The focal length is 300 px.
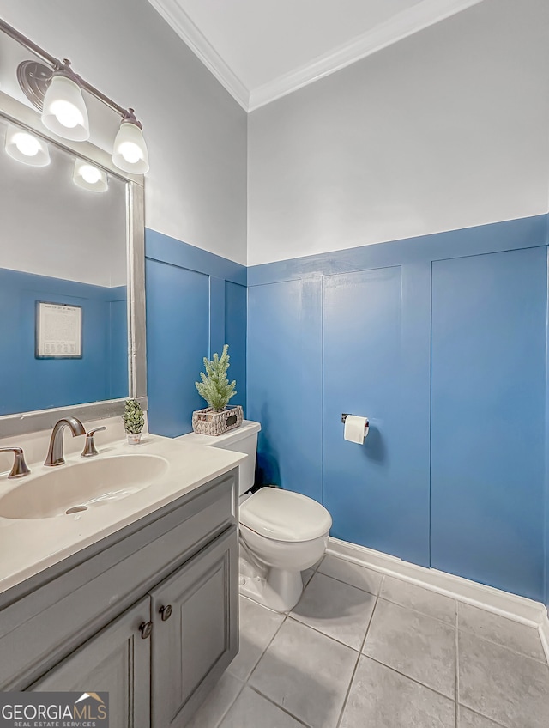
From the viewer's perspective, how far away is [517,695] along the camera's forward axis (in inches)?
42.1

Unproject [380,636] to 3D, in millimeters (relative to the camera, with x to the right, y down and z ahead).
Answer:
(463, 1191, 1296)

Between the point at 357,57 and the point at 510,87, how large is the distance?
0.85m

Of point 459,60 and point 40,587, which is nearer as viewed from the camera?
point 40,587

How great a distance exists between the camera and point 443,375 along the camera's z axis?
1528mm

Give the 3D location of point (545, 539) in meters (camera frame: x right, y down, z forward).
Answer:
(1.23, 0.79, 1.34)

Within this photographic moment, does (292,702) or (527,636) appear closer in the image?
(292,702)

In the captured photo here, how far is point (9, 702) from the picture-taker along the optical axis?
56 centimetres

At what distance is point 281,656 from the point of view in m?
1.20

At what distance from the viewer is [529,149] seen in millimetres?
1342

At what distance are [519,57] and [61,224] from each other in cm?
211

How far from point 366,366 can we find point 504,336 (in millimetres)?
654

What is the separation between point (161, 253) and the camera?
1.50 m

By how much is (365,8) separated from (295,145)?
2.16 feet

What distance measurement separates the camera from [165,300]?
154 centimetres

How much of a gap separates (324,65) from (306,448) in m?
2.33

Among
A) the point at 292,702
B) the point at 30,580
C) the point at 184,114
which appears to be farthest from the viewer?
the point at 184,114

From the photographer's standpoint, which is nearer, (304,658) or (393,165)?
(304,658)

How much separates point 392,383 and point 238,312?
1.09m

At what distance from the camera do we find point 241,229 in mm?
2055

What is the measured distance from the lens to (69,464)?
1.01 m

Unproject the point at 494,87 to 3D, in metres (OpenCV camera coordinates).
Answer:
(1.03, -1.29, 1.39)

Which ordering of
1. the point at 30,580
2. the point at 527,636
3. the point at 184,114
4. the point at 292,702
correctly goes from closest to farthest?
the point at 30,580
the point at 292,702
the point at 527,636
the point at 184,114
